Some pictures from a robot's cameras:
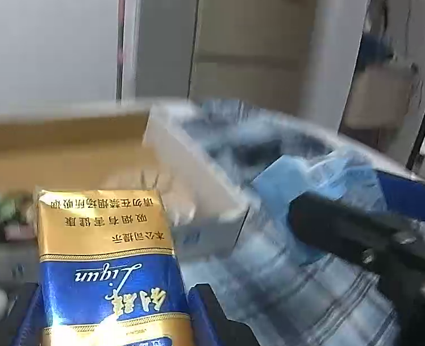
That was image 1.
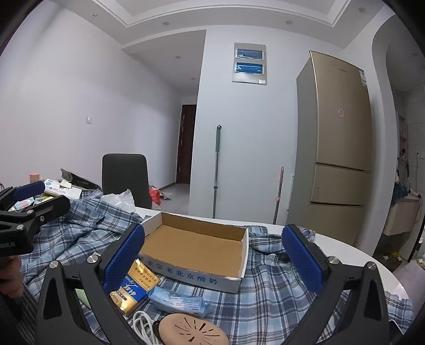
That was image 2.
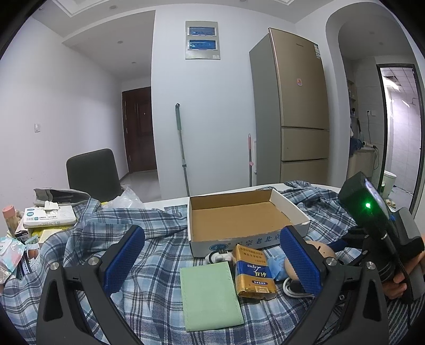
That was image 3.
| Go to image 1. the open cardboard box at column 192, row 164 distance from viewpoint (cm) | 31.3 |
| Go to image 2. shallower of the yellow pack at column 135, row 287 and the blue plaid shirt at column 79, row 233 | yellow pack |
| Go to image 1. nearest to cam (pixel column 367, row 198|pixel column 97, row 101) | pixel column 367, row 198 |
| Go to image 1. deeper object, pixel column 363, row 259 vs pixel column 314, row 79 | pixel column 314, row 79 |
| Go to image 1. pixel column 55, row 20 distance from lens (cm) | 117.5 |
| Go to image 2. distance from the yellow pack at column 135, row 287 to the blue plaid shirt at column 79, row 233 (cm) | 23.3 |
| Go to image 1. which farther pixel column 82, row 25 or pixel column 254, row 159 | pixel column 82, row 25 |
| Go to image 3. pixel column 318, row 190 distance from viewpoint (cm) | 39.2 |
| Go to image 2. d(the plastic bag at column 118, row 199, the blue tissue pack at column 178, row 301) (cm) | 41.5 |
